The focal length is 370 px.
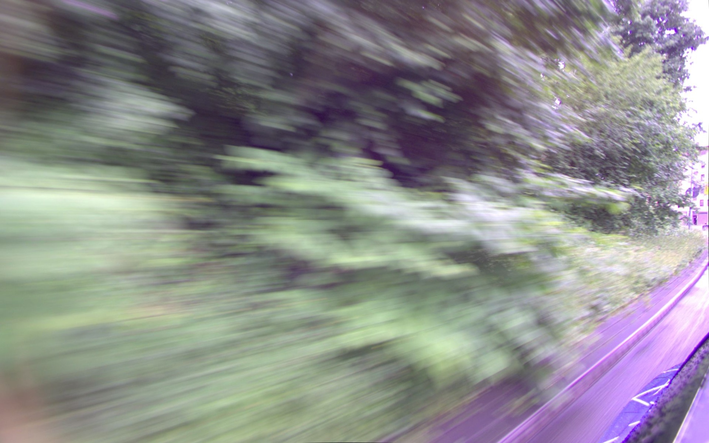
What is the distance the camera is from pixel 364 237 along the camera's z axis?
266cm

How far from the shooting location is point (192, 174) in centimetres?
414

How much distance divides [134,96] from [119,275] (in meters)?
1.56

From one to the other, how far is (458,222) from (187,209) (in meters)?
2.92

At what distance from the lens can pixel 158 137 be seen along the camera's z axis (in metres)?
4.12

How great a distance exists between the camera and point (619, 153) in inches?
566

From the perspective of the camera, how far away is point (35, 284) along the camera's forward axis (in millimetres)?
2688

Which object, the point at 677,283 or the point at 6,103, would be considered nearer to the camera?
the point at 6,103

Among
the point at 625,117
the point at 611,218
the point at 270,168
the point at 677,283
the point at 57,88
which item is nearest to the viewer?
the point at 270,168

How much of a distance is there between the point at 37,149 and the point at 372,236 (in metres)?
3.23

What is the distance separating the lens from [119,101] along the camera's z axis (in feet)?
12.9

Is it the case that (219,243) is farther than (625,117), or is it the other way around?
(625,117)

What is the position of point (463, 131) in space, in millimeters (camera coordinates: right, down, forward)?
(1433, -1030, 4596)

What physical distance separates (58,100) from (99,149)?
84 centimetres

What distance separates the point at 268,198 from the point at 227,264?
89 centimetres

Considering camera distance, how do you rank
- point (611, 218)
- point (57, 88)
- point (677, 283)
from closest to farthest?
point (57, 88) < point (677, 283) < point (611, 218)

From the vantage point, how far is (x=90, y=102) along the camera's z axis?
11.7ft

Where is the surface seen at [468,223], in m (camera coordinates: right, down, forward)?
(0.81, 0.04, 2.50)

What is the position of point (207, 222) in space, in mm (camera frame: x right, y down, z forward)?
(-1627, 55, 4204)

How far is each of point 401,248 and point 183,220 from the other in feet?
8.12

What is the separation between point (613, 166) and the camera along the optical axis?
42.8 ft

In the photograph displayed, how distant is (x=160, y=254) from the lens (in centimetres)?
353

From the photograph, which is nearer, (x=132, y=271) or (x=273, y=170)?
(x=273, y=170)
